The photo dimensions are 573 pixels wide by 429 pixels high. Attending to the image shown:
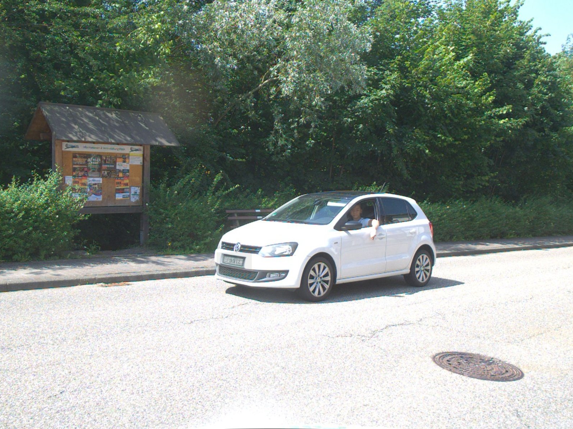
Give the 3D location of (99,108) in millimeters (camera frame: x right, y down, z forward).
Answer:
(-3622, -1951, 11093)

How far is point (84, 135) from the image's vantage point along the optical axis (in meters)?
10.3

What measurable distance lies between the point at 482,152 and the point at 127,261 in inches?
721

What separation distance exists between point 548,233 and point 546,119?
16.0ft

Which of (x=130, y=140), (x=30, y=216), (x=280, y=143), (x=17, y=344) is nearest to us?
(x=17, y=344)

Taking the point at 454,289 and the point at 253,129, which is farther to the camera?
the point at 253,129

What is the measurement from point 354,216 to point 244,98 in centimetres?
825

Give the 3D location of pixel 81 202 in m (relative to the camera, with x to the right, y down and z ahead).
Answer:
(-3.42, -0.19, 9.54)

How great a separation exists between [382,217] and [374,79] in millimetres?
7561

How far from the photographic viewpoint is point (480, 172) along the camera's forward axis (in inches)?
938

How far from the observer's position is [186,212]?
11473 mm

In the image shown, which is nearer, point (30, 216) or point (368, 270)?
point (368, 270)

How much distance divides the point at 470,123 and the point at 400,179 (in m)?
2.82

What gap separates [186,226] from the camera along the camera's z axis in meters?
11.5

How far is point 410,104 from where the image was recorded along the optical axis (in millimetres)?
17310

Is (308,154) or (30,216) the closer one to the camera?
(30,216)

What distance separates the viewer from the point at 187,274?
947cm

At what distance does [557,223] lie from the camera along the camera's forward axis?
23310 millimetres

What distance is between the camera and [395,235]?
8.63 meters

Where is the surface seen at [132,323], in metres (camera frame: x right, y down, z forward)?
(-1.61, 1.08, 5.98)

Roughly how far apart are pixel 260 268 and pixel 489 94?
14.1 meters

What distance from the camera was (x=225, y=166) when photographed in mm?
17003

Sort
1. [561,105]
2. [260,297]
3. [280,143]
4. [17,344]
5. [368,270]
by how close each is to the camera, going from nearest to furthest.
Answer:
[17,344], [260,297], [368,270], [280,143], [561,105]
